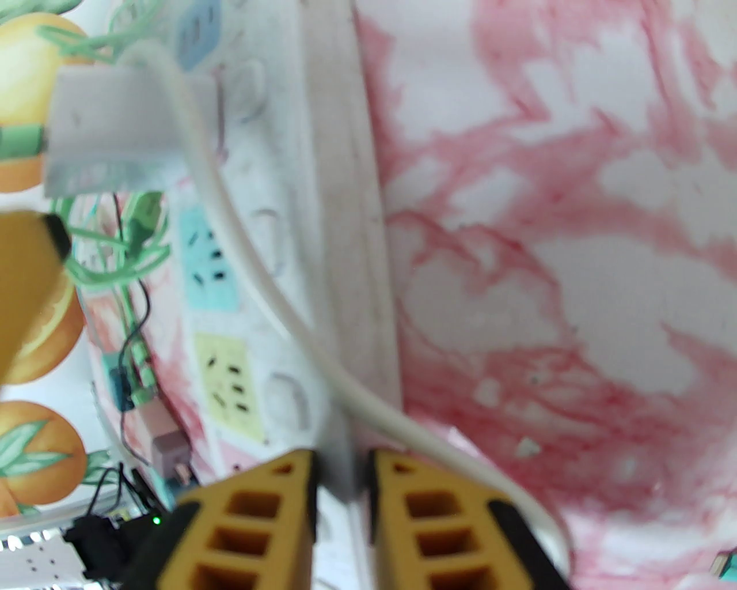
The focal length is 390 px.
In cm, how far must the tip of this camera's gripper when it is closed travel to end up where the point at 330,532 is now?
2.7

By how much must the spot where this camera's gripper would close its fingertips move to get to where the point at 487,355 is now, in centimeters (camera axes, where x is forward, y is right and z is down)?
(0.0, 3.3, -3.0)

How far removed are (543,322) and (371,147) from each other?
62 millimetres

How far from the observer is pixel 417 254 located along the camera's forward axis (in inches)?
3.94

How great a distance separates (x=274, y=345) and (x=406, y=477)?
0.046m

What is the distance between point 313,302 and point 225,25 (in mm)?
90

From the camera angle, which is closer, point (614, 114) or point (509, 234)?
point (614, 114)

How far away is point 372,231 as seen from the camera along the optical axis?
0.318ft

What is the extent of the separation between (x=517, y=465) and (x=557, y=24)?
11.3cm

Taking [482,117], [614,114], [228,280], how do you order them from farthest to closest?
[228,280] → [482,117] → [614,114]

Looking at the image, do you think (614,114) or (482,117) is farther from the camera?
(482,117)

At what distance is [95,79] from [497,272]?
11.2cm

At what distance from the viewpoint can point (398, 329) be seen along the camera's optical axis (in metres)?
0.107

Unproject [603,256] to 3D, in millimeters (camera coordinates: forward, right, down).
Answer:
(68, 56, -5)

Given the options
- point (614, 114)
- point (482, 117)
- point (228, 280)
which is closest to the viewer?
point (614, 114)

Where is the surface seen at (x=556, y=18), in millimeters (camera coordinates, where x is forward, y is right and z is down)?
(63, 50, -62)

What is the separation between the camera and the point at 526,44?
70 millimetres

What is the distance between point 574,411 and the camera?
0.247 ft

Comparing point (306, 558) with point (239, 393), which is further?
point (239, 393)

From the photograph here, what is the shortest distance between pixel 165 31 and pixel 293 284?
0.435 feet

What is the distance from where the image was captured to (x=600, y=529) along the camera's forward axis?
0.223 ft

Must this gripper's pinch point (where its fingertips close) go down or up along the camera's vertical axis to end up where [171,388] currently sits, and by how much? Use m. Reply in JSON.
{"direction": "down", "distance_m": 0.025}

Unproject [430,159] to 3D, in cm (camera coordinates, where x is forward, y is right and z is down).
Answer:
(9.3, 2.2, -3.0)

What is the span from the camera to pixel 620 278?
0.066 m

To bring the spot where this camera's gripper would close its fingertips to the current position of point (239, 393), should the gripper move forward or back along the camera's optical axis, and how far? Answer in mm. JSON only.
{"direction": "forward", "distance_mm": 21}

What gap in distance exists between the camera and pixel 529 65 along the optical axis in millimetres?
71

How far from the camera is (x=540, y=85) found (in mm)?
71
